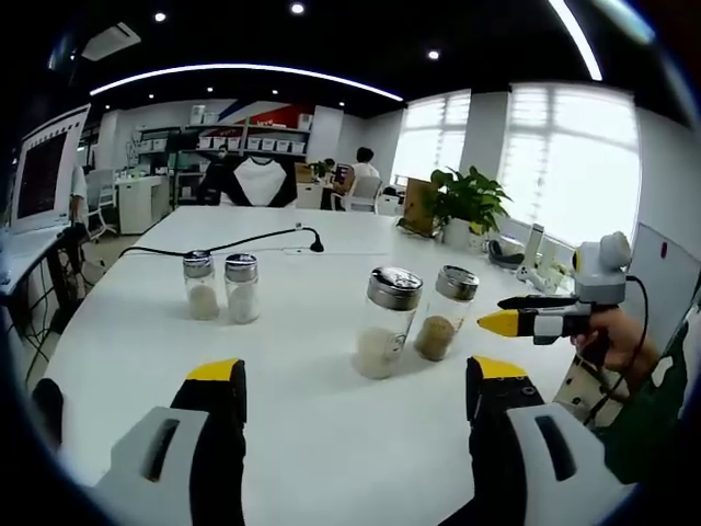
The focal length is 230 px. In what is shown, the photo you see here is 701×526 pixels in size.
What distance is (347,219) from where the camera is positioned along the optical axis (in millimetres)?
1054

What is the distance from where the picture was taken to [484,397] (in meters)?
0.068

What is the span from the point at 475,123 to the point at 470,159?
530 millimetres

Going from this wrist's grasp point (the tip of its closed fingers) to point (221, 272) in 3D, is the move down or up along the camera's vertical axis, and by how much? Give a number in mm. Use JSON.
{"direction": "up", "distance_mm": 27}

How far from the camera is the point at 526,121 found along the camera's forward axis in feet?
5.609

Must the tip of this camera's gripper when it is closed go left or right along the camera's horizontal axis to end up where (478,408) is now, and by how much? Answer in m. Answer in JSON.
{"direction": "right", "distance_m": 0.050}

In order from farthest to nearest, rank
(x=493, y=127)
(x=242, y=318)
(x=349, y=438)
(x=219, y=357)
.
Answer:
(x=493, y=127)
(x=242, y=318)
(x=219, y=357)
(x=349, y=438)

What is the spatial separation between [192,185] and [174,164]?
1381 millimetres

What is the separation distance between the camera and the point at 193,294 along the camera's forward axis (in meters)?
0.246

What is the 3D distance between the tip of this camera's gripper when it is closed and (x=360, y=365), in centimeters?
13.5

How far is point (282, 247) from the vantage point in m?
0.570

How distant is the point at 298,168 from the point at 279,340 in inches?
114.82

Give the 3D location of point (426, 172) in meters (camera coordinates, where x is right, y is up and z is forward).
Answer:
(1.093, 1.406, 3.401)

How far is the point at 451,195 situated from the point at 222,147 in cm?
477.0

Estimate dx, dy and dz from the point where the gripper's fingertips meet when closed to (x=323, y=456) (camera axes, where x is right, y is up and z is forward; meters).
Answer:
(-0.027, -0.115, 0.016)

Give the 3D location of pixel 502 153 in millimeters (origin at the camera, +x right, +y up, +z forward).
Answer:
(1661, 1227, 2075)

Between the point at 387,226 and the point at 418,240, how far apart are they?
7.77 inches

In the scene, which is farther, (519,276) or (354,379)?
(519,276)

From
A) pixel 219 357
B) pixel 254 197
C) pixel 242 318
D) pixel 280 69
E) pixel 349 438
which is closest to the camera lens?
pixel 349 438

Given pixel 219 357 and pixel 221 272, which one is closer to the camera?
pixel 219 357

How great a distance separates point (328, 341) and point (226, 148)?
16.743ft

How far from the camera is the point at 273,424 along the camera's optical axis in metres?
0.159

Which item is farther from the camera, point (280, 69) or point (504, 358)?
point (280, 69)

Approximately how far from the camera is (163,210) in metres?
2.779

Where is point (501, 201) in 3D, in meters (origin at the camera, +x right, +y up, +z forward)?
(0.594, 0.246, 0.805)

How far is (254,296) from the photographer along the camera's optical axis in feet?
0.921

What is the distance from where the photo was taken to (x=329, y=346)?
27.9 cm
